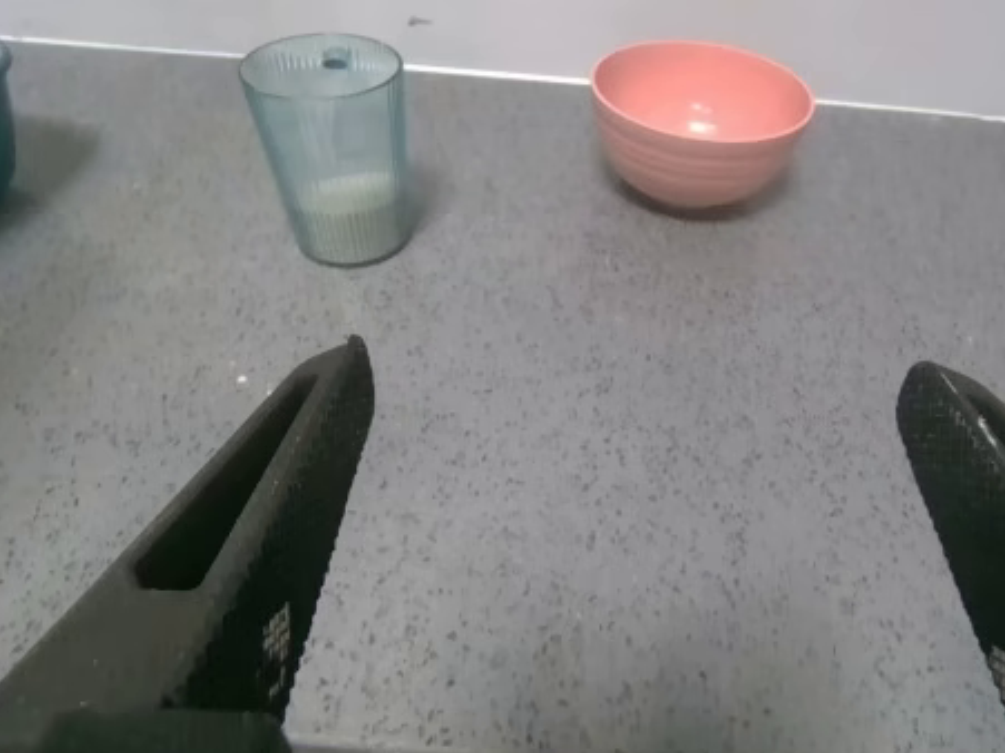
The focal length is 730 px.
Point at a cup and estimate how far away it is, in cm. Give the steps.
Position in the image: (326, 148)
Opposite edges: (267, 159), (406, 139)
Apparent size = √((406 − 267)² + (159 − 139)²) = 140 px
Physical size ≈ 7.5 cm
Depth = focal length × physical size / apparent size = 730 × 7.5 / 140 = 39.1 cm
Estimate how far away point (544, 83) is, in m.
0.630
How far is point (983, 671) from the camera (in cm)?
28.3
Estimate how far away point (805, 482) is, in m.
0.343
